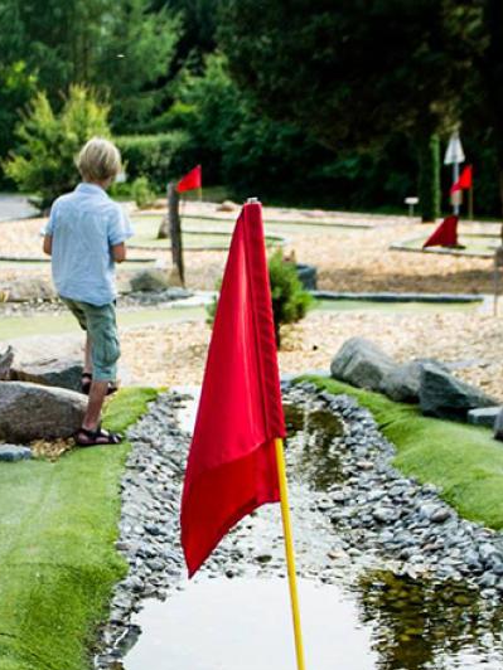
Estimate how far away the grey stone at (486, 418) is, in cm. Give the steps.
Edges: (467, 413), (499, 413)
Actual size ≈ 22.8 cm
Apparent size = 499 - 467 = 32 px
Focal length ≈ 1380 px
Depth = focal length * actual size / apparent size = 1380 * 22.8 / 32 = 983.2 cm
